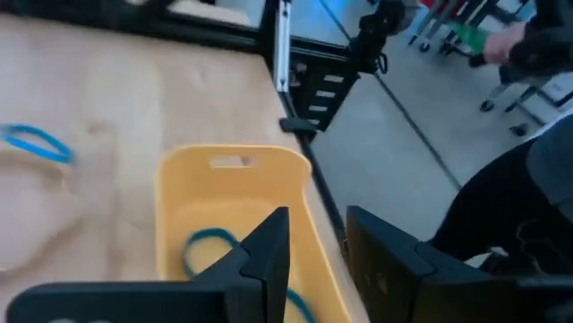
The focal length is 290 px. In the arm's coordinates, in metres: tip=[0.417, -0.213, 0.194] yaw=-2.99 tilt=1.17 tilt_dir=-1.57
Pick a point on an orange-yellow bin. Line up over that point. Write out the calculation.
Orange-yellow bin: pixel (224, 196)
Spot straight below the gripper: below the picture
Error right in the picture ≈ -0.025 m
Error up in the picture ≈ 0.133 m
Picture right, in the arm's axes = (cos(yaw), sin(yaw)) = (cos(-2.99), sin(-2.99)) = (-0.989, -0.151)
Picture up, in the arm's axes = (-sin(yaw), cos(yaw)) = (0.151, -0.989)
Move = error right × picture right + error up × picture up = -0.025 × (-0.989, -0.151) + 0.133 × (0.151, -0.989) = (0.045, -0.128) m
Goal = tip + move = (0.417, -0.213) + (0.045, -0.128) = (0.462, -0.341) m
Length of the move = √(0.045² + (-0.128)²) = 0.136 m
Lined up to begin with (within 0.02 m)? 0.136 ≥ 0.02, so no
